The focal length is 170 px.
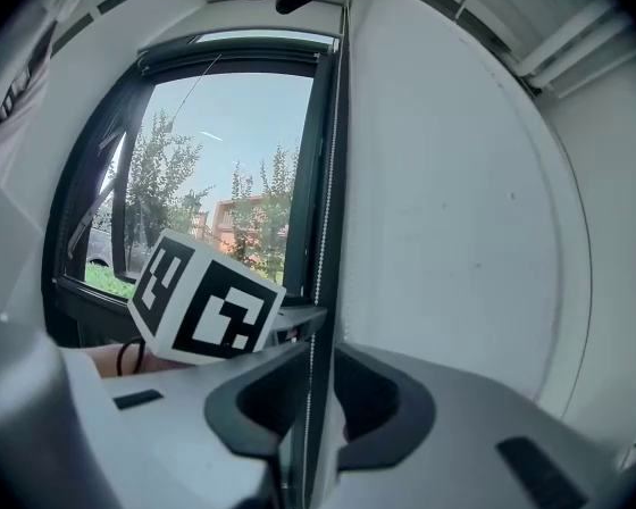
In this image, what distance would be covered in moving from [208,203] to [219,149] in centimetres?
16.9

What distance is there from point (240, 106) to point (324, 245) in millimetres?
555

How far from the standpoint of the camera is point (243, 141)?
436 millimetres

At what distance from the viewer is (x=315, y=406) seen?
0.213m

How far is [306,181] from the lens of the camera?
28.9 centimetres

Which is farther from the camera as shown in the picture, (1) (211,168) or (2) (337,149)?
(1) (211,168)

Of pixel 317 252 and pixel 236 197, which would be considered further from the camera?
pixel 236 197

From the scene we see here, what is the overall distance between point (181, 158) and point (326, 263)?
564mm

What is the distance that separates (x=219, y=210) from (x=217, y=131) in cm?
25.8

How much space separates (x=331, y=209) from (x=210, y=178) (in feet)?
1.347

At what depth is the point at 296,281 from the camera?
270 millimetres

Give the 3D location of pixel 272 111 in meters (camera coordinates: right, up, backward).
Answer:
(-0.146, 0.444, -0.438)

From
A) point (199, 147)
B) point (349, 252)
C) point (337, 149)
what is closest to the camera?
point (349, 252)

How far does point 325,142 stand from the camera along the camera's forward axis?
28.9cm

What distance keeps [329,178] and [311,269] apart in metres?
0.146

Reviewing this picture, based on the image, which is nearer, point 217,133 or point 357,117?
point 357,117

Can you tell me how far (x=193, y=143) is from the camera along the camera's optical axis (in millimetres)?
414

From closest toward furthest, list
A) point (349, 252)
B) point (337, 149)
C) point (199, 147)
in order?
point (349, 252) → point (337, 149) → point (199, 147)

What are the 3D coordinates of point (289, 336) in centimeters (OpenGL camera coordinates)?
(-2.8, -7.9, -15.4)

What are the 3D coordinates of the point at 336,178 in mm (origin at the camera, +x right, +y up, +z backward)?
(29, 121, -259)

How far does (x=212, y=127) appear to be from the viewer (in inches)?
16.43

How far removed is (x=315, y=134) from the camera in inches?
11.89

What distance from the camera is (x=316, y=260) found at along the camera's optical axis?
25.4cm
